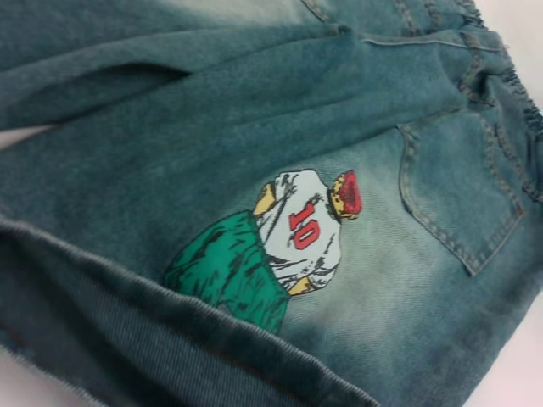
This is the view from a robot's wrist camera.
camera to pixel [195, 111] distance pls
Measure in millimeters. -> Around 244 mm.
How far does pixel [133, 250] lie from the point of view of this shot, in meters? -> It's 0.203 m away.
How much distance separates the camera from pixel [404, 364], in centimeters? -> Estimated at 27.5 cm.
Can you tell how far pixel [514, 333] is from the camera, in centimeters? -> 34.7 cm.
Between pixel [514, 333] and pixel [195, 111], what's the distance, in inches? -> My estimate is 10.2 in.
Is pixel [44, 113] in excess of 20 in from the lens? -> no
